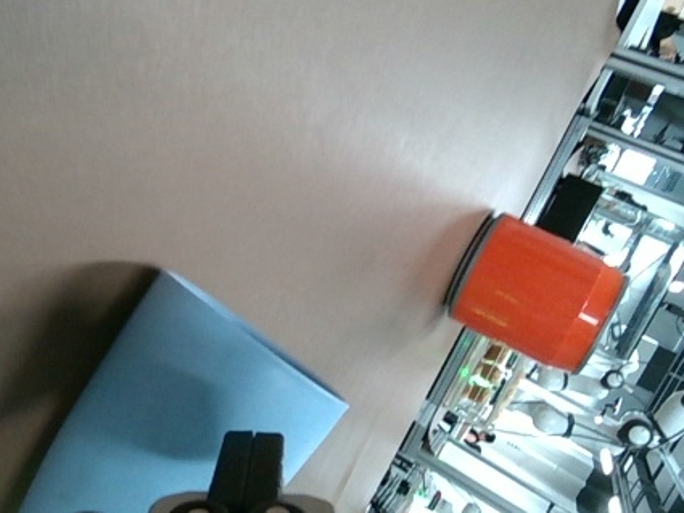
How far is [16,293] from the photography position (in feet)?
0.54

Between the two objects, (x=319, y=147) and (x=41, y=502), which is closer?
(x=41, y=502)

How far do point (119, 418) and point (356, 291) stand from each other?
29.8cm

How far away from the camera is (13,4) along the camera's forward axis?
0.12 metres

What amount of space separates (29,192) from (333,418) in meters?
0.13

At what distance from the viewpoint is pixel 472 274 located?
91.6 cm

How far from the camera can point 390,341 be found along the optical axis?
716mm

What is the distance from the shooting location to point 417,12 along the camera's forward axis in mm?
329

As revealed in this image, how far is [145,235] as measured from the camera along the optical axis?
20.5 cm

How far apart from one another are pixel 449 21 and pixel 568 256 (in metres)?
0.59

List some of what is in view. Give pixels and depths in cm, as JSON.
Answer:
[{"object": "cup", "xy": [536, 293], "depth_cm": 88.6}]

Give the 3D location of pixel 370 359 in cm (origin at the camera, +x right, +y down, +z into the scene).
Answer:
(2.9, 10.9, 66.8)

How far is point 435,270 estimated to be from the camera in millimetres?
761

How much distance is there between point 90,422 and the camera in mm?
201

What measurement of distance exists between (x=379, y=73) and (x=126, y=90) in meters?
0.18

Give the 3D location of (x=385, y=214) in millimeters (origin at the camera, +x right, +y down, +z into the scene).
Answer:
(30, -30, 456)

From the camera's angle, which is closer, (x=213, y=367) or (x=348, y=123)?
(x=213, y=367)

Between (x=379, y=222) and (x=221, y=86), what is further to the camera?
(x=379, y=222)
